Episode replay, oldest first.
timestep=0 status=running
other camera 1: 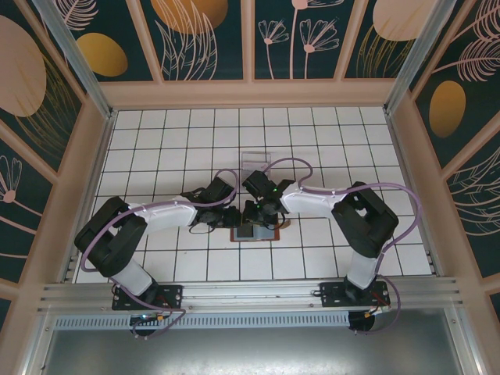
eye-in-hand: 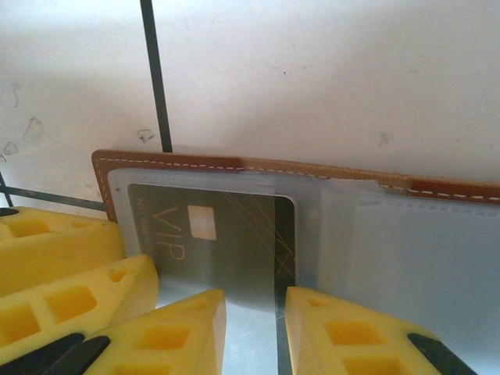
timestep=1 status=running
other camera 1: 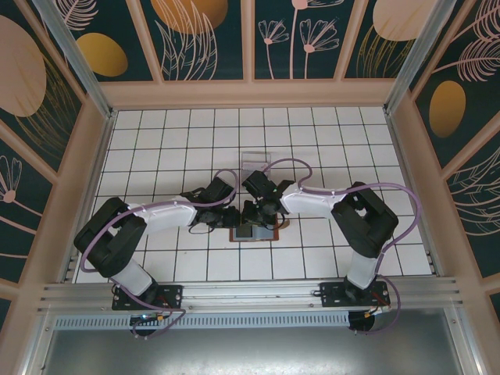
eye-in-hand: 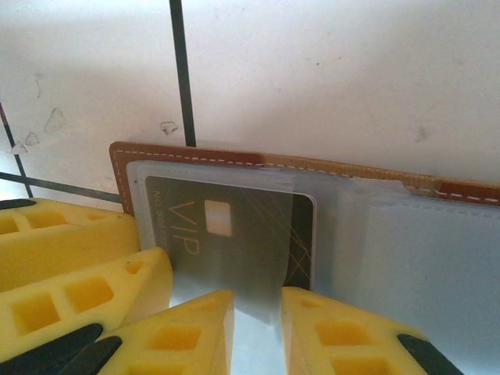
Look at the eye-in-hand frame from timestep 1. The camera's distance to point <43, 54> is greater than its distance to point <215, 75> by 2.5 cm.
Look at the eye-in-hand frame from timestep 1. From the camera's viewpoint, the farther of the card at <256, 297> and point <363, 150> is the card at <256, 297>.
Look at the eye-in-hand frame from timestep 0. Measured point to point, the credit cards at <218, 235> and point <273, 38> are 5.5 cm apart.
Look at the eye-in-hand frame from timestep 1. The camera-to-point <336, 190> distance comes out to 7.5 cm.
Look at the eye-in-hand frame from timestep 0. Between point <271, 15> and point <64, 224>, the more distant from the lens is point <64, 224>.
